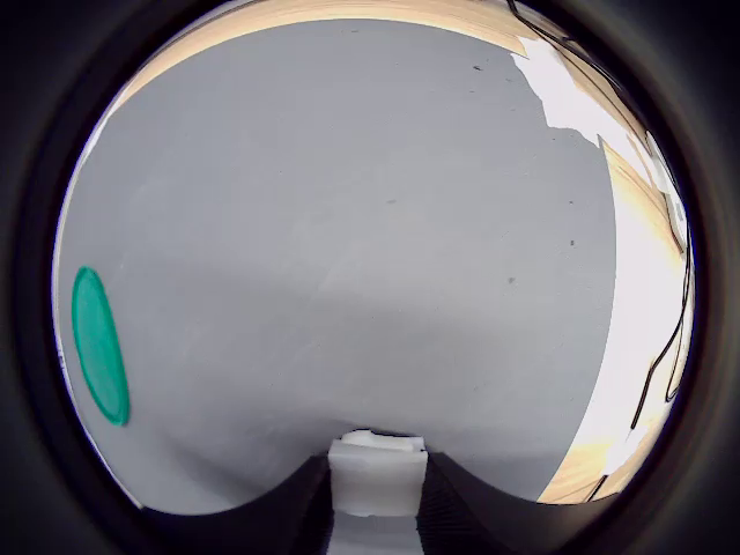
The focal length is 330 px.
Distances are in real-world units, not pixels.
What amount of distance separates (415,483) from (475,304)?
0.05 metres

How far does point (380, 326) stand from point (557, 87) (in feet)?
0.40

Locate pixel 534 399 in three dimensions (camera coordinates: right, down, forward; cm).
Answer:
(4.8, 3.3, 7.9)

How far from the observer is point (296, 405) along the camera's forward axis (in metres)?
0.08

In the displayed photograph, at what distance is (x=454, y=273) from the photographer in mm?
80

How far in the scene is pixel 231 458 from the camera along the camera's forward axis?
0.269 ft

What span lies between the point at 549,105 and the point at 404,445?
0.12 m

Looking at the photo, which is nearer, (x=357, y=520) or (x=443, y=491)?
(x=443, y=491)

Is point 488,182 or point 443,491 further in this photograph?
point 488,182

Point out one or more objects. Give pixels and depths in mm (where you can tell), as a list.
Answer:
- terminal (377,473): 67 mm
- lid (97,345)

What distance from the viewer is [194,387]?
82 mm

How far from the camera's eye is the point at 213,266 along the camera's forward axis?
0.08 meters

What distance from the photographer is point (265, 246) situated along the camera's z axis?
0.08 m

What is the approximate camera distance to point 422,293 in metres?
0.08

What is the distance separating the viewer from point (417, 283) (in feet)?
0.26

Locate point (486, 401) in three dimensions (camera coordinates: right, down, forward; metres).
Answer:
(0.031, 0.032, 0.080)

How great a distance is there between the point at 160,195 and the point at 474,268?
0.10m
